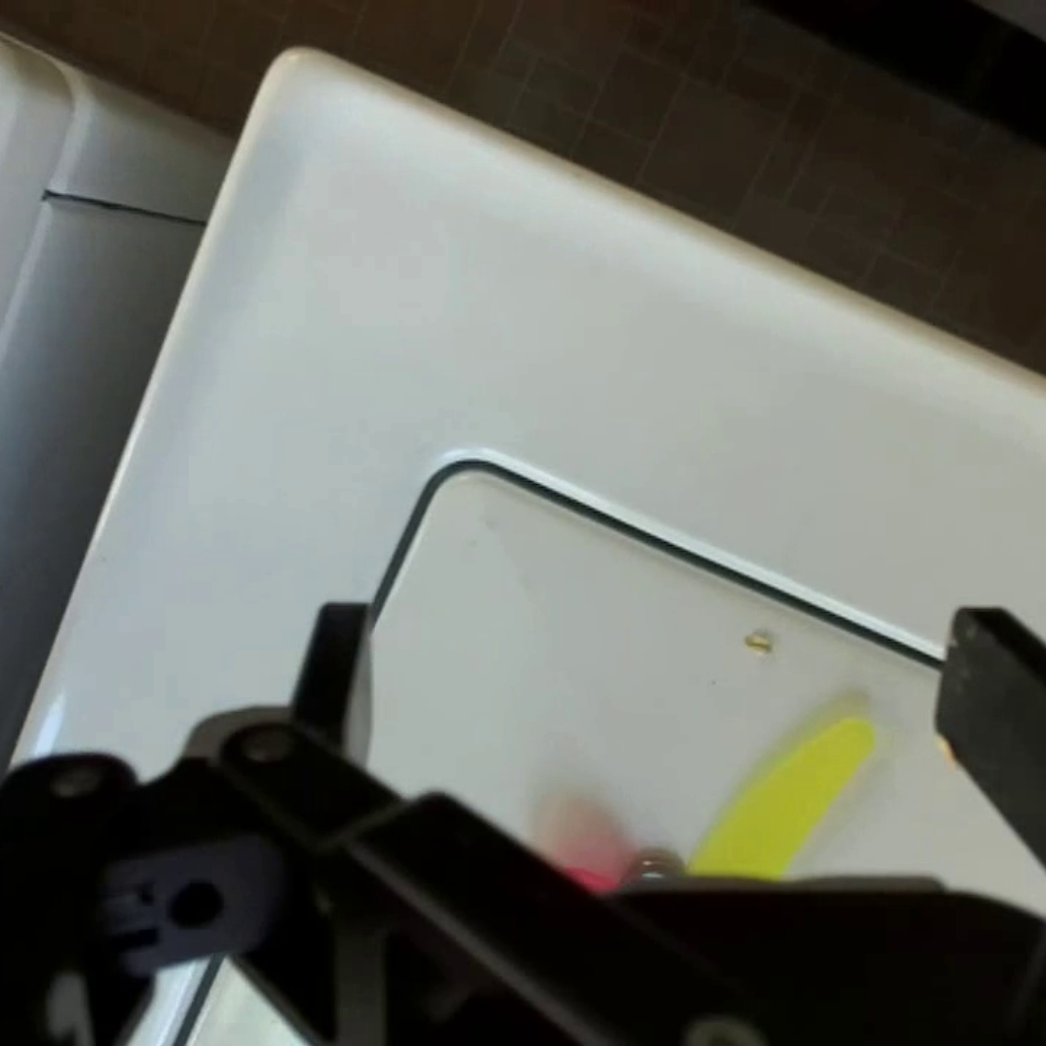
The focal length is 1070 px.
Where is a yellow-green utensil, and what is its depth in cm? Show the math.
Position in the image: (782, 799)
Edges: (754, 771), (821, 820)
Size in pixels = √((821 − 754)² + (820 − 771)²) = 83 px
True size ≈ 2.4 cm
Distance from the camera = focal length × true size ÷ size in pixels = 1070 × 2.4 ÷ 83 = 30.9 cm
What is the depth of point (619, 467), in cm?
29.1
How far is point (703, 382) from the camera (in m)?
0.284
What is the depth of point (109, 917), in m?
0.096
